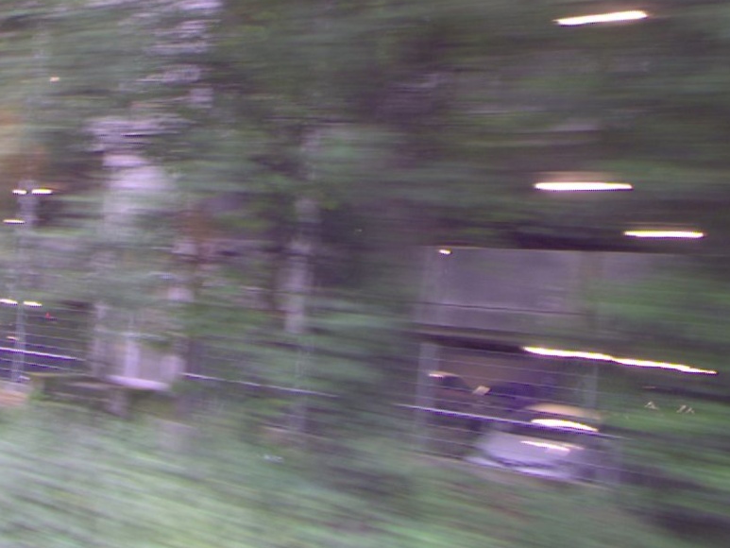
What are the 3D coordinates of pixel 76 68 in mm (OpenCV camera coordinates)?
(-1511, -1025, 4871)

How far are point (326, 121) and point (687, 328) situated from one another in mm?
3412

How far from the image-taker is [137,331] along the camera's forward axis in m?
5.37

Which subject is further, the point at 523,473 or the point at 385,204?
the point at 523,473

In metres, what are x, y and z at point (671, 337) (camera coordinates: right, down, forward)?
(1.43, 0.29, 4.41)

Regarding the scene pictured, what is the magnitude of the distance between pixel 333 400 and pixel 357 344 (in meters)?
0.35

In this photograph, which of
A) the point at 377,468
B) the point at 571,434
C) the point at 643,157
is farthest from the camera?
the point at 571,434

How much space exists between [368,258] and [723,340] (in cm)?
208

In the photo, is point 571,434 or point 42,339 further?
point 571,434

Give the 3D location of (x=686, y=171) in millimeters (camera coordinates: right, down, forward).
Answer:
(1453, -441, 4352)

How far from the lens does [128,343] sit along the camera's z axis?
5097 mm

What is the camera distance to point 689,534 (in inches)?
187

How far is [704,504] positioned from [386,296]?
1.96 meters

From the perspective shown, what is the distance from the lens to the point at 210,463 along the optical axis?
215 inches

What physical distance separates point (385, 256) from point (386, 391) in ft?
2.46

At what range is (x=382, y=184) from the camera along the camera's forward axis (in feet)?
17.1

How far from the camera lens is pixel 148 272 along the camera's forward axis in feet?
15.9

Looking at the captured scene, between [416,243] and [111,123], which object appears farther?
[416,243]

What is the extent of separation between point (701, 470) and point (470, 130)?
3.63 meters

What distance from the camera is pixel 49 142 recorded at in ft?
17.6

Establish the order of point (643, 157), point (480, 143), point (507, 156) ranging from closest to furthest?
point (643, 157)
point (507, 156)
point (480, 143)

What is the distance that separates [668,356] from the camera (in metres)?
4.38

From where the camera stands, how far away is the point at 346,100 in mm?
5183
